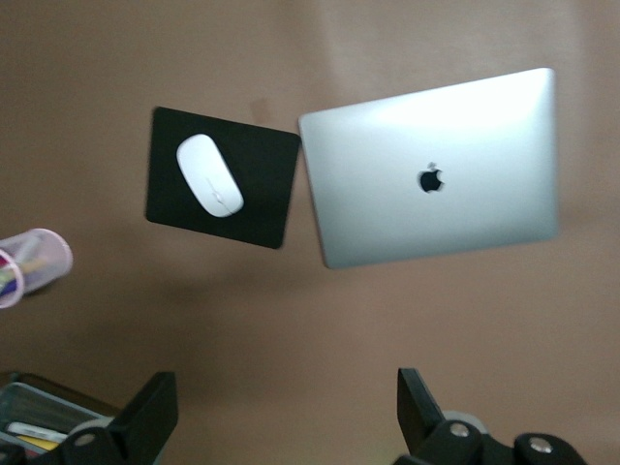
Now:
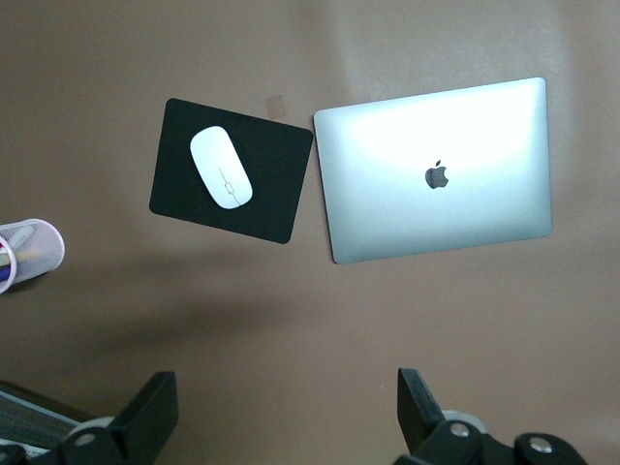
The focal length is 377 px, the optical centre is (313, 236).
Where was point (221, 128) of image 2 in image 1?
[207, 136]
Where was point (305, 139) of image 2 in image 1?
[292, 143]
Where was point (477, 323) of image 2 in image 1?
[475, 326]
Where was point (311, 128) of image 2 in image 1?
[298, 132]
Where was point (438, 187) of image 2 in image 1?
[431, 190]
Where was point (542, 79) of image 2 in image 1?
[549, 70]
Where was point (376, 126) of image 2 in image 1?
[365, 128]
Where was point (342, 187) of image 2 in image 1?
[332, 192]
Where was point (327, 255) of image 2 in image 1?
[320, 260]
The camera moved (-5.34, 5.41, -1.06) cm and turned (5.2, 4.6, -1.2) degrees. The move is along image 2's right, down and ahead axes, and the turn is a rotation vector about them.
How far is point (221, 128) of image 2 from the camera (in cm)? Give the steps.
Match in image 1: (207, 136)
Lens distortion: small
Without the rotation = (207, 136) rotated by (-5.2, -4.6, 1.2) degrees = (178, 167)
Shift in x = 178 - 221 = -43 px
Pixels from centre = 178 - 313 = -135 px
Depth = (focal length × move right - pixels from centre × move ahead) / shift = (377 × (-5.34) - (-135) × (-1.06)) / (-43) = (-2013.18 - 143.1) / (-43) = -2156.28 / (-43) = 50.1 cm
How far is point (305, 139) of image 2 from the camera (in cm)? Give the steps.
Match in image 1: (292, 143)
Lens distortion: small
Without the rotation = (292, 143) rotated by (-5.2, -4.6, 1.2) degrees = (264, 177)
Shift in x = 264 - 305 = -41 px
Pixels from centre = 264 - 313 = -49 px
Depth = (focal length × move right - pixels from centre × move ahead) / shift = (377 × (-5.34) - (-49) × (-1.06)) / (-41) = (-2013.18 - 51.94) / (-41) = -2065.12 / (-41) = 50.4 cm
